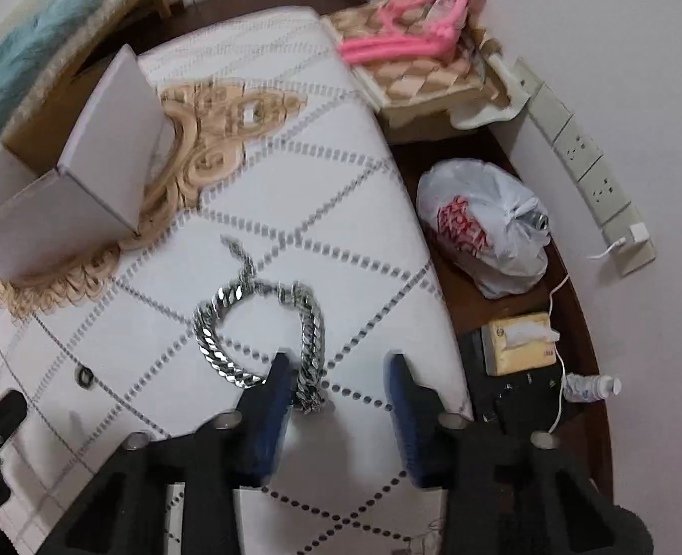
Query: The spot at (x=365, y=150) is how far from the camera, in centimeters? Leave out the unit.
Result: 16.8
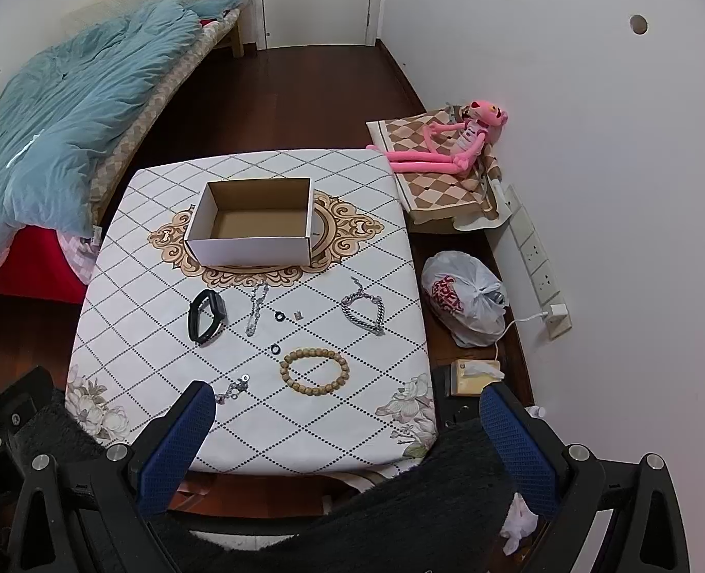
Query: The spot at (x=500, y=322) is how far from the camera, in centimeters? Leave out the unit.
Result: 83.1
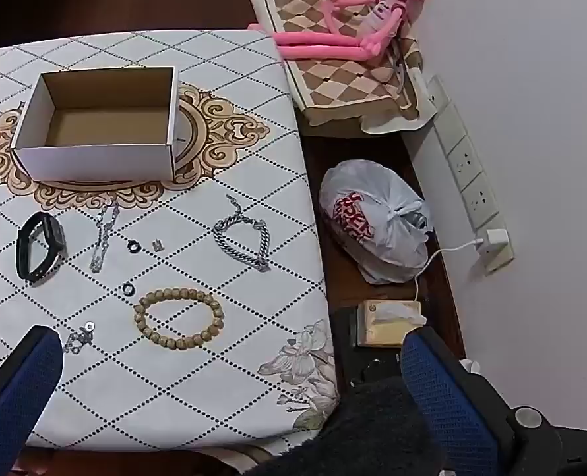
Query: The spot at (x=349, y=128) is how far from the camera, in centimeters? Leave out the unit.
Result: 90.8
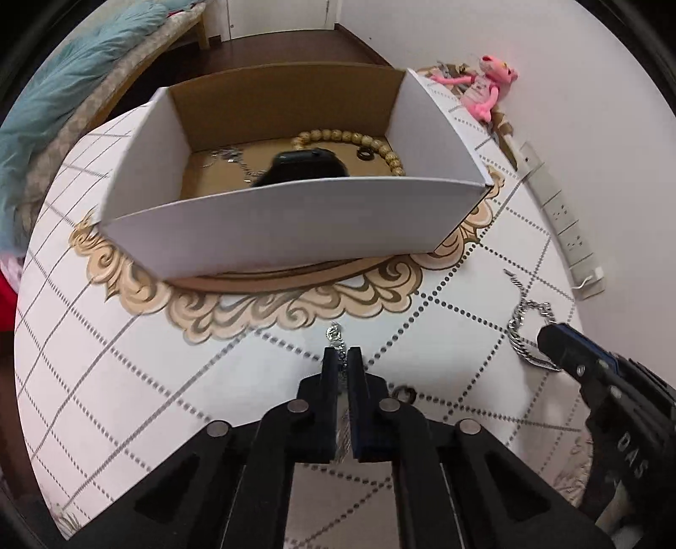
Query: The spot at (x=145, y=232) is how far from the camera, in centimeters? Leave out the unit.
Result: 8.5
